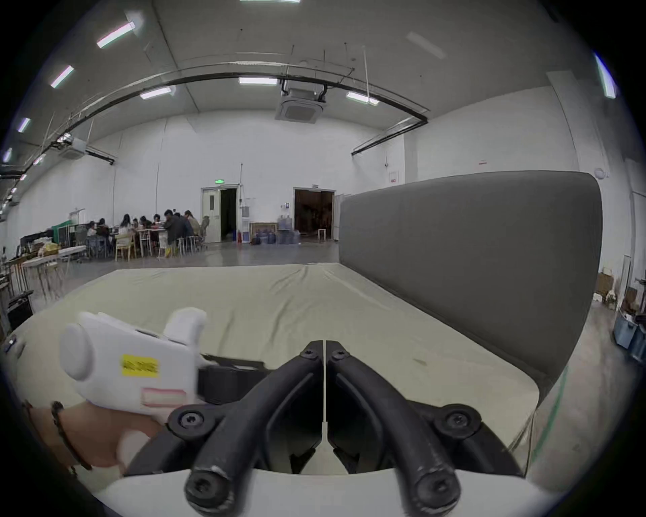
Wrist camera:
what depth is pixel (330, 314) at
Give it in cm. approx. 66.7 centimeters
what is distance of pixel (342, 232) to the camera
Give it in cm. approx. 140.6 centimeters
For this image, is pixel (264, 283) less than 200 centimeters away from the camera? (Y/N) Y
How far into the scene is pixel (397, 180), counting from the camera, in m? approx. 7.378 meters
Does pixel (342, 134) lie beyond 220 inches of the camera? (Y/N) Y
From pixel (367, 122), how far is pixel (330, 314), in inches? approx. 352.6 inches
